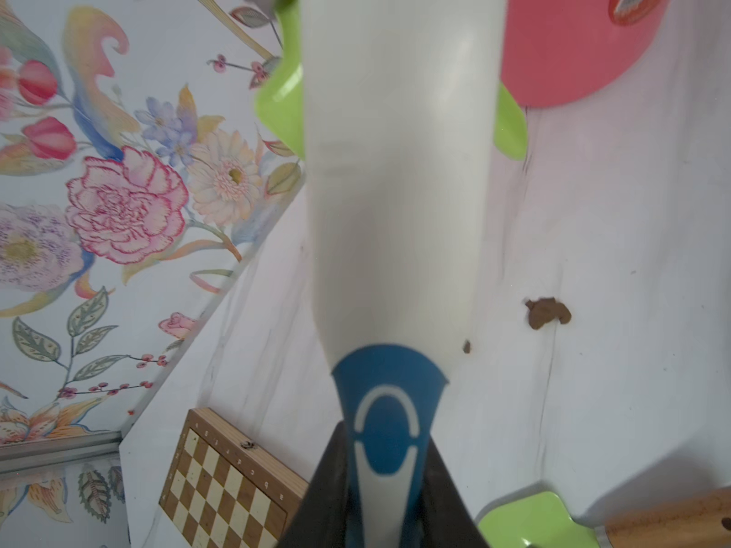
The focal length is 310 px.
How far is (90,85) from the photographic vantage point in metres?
0.337

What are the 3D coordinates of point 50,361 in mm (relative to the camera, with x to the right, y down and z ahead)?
(-465, 121, 484)

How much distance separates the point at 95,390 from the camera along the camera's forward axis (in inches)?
21.74

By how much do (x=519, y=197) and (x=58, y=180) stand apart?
1.675 feet

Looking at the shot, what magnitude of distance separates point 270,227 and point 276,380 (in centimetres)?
23.3

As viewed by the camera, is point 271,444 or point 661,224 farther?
point 271,444

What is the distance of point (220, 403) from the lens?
0.468 meters

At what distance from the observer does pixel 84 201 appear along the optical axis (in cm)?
39.5

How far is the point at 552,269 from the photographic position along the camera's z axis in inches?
10.49

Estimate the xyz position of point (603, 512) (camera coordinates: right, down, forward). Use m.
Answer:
(0.171, 0.160, 0.215)

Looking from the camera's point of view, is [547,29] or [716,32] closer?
[547,29]

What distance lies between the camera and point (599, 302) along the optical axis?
24.2 centimetres

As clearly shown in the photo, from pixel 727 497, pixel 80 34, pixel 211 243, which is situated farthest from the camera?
pixel 211 243

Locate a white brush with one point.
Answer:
[398, 189]

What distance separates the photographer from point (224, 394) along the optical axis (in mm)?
469

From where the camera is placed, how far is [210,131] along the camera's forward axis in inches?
16.64

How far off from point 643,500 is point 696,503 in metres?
0.036

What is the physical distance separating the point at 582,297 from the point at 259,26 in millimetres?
459

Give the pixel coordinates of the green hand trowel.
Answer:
(280, 104)
